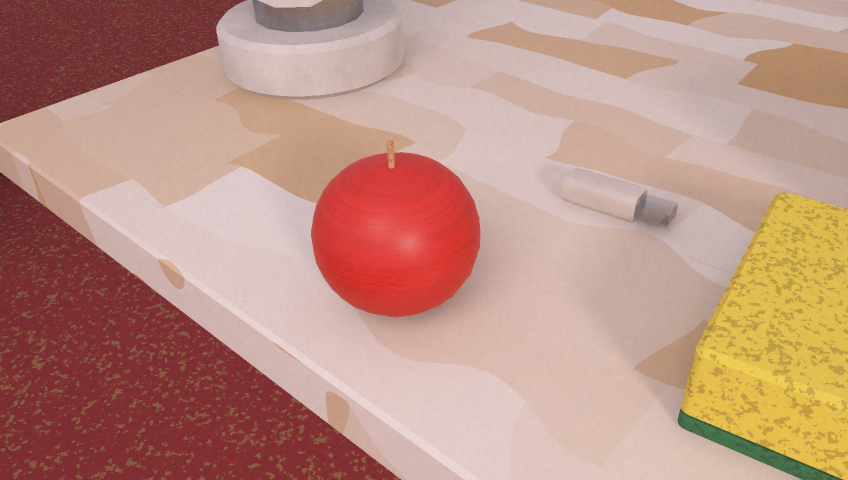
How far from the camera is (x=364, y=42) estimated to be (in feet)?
1.447

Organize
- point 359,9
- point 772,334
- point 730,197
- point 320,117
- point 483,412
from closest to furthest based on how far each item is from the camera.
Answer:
point 772,334 < point 483,412 < point 730,197 < point 320,117 < point 359,9

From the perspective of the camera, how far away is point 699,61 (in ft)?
1.571

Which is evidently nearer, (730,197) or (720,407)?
(720,407)

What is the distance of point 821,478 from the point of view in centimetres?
21.5

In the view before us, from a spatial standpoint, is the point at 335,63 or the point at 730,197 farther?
the point at 335,63

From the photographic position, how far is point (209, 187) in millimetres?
370

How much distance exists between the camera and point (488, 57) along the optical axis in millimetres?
497

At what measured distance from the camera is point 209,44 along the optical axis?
8.845 feet

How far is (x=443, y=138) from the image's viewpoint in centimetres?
40.4

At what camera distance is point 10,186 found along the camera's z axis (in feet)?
6.255

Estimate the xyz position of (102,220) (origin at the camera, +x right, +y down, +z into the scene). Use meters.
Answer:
(-0.156, -0.009, 0.354)

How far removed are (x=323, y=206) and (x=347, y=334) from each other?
51 mm

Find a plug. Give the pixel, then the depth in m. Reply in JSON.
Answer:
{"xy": [616, 198], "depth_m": 0.328}

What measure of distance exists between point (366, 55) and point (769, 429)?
317 millimetres

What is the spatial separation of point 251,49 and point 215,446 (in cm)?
92.0

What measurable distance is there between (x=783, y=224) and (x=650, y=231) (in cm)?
6.7

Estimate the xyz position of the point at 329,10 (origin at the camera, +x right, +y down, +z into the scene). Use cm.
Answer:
(-5.8, -14.0, 44.6)
